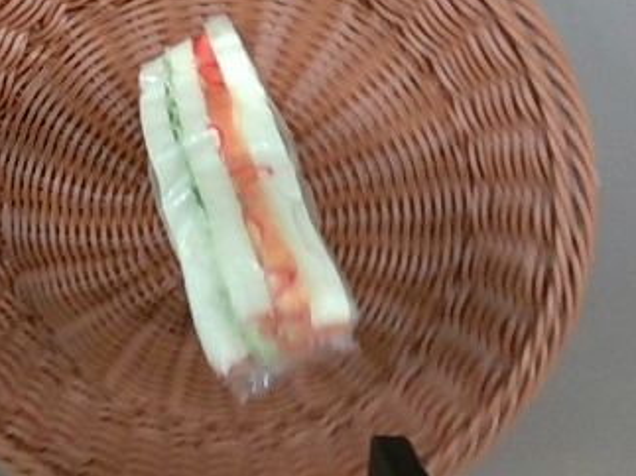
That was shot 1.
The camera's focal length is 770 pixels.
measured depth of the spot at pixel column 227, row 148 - 27.0 centimeters
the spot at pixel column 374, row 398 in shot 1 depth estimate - 36.6 centimeters
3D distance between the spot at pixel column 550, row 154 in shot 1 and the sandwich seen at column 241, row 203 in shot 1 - 12.8 centimeters
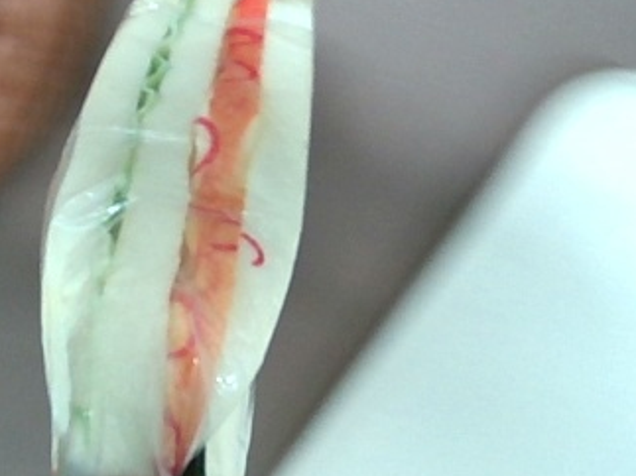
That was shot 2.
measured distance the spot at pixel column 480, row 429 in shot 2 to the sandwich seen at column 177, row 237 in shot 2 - 25.8 centimeters
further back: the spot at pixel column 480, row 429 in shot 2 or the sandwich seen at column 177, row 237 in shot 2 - The spot at pixel column 480, row 429 in shot 2
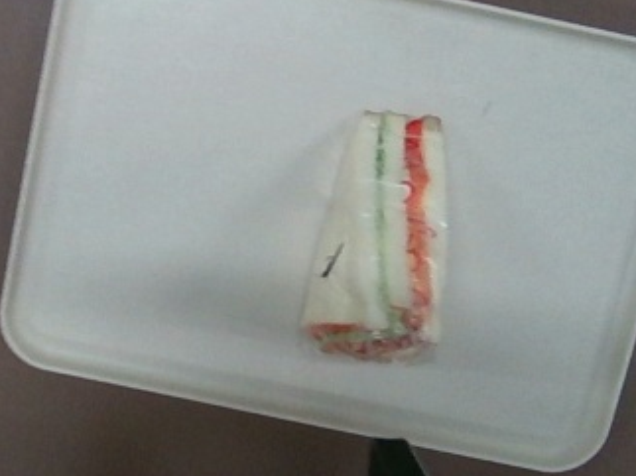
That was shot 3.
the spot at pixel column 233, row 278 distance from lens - 46.0 centimeters
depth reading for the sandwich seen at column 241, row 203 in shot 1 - 25.6 centimeters
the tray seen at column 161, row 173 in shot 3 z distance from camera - 44.4 centimeters
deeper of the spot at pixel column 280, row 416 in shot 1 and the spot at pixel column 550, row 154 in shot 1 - The spot at pixel column 280, row 416 in shot 1
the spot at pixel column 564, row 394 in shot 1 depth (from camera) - 39.0 centimeters
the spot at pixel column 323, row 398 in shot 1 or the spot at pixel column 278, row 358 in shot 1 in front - The spot at pixel column 278, row 358 in shot 1
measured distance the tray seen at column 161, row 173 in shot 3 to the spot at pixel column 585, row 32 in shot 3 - 25.8 centimeters
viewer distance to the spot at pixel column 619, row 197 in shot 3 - 47.8 centimeters
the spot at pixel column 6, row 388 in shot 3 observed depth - 45.7 centimeters
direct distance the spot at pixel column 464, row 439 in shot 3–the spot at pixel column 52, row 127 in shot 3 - 31.6 centimeters
